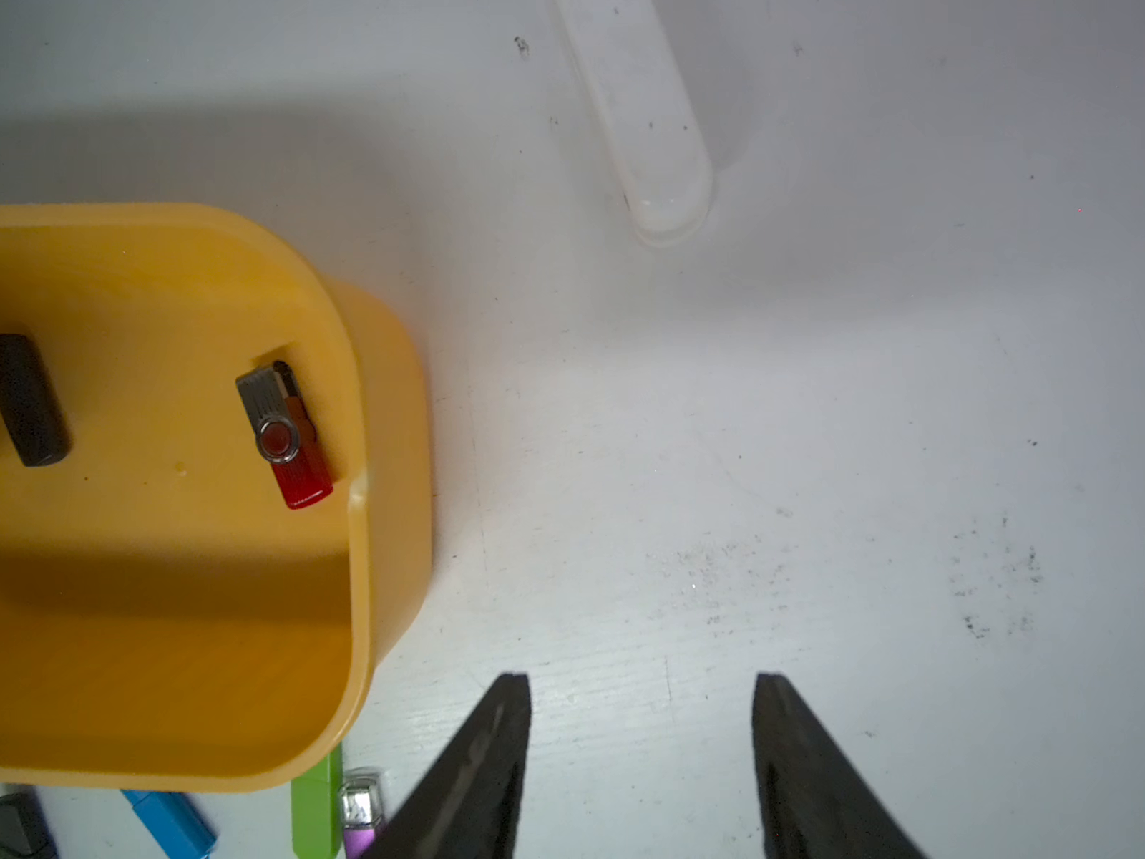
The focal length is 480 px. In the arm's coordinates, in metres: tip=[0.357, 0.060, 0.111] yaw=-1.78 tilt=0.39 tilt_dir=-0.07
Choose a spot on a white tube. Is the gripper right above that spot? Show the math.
White tube: pixel (638, 126)
Where the gripper would land: (642, 539)
Offset right in the picture ≈ -0.002 m
Offset up in the picture ≈ 0.134 m
Picture right, in the arm's axes = (cos(yaw), sin(yaw)) = (cos(-1.78), sin(-1.78)) = (-0.208, -0.978)
Picture up, in the arm's axes = (-sin(yaw), cos(yaw)) = (0.978, -0.208)
Move = offset right * picture right + offset up * picture up = -0.002 * (-0.208, -0.978) + 0.134 * (0.978, -0.208) = (0.131, -0.026) m
New position = tip + move = (0.357, 0.060) + (0.131, -0.026) = (0.488, 0.034) m
Distance to move = sqrt(0.131^2 + (-0.026)^2) = 0.134 m
Lined up (within 0.02 m)? 0.134 >= 0.02, so no
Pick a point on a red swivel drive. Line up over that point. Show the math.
Red swivel drive: pixel (283, 430)
Where the gripper would land: (642, 539)
Offset right in the picture ≈ -0.141 m
Offset up in the picture ≈ 0.040 m
Picture right, in the arm's axes = (cos(yaw), sin(yaw)) = (cos(-1.78), sin(-1.78)) = (-0.208, -0.978)
Picture up, in the arm's axes = (-sin(yaw), cos(yaw)) = (0.978, -0.208)
Move = offset right * picture right + offset up * picture up = -0.141 * (-0.208, -0.978) + 0.040 * (0.978, -0.208) = (0.068, 0.130) m
New position = tip + move = (0.357, 0.060) + (0.068, 0.130) = (0.425, 0.190) m
Distance to move = sqrt(0.068^2 + 0.130^2) = 0.147 m
Already lined up (within 0.02 m)? 0.147 >= 0.02, so no
